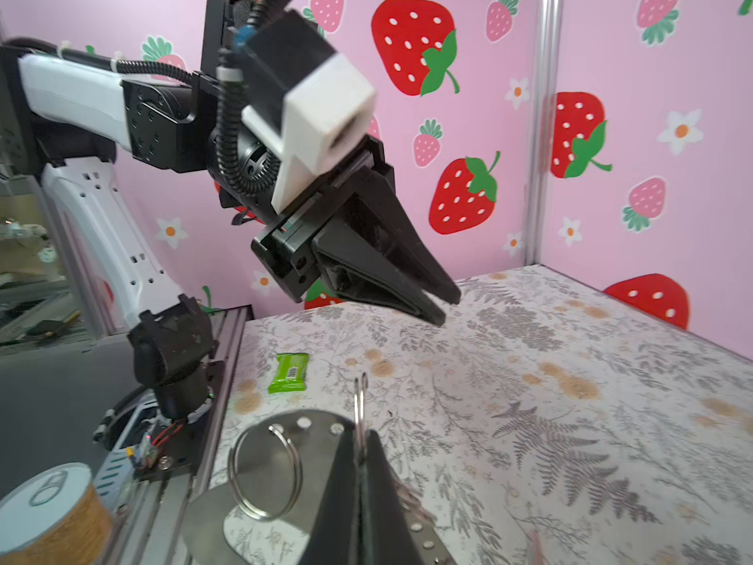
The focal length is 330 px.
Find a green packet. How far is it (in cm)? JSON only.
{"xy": [289, 372], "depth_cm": 50.2}
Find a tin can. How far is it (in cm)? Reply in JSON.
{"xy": [44, 512], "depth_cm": 27.9}
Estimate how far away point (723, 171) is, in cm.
47.9
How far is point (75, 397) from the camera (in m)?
0.521
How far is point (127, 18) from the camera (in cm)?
58.5
